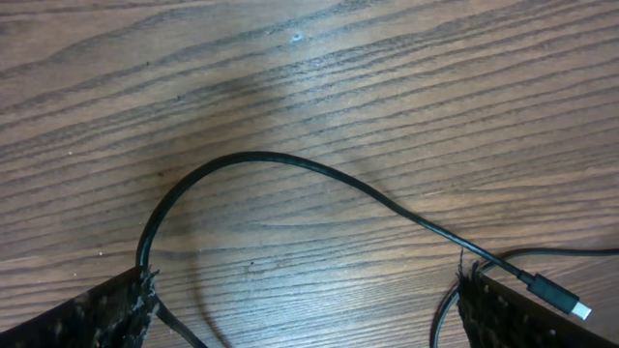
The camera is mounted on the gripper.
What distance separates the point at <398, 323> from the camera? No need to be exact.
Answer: 220 mm
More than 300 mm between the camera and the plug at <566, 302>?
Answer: no
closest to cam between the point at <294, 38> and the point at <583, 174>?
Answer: the point at <294, 38>
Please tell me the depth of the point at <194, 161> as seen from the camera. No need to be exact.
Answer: 174 mm
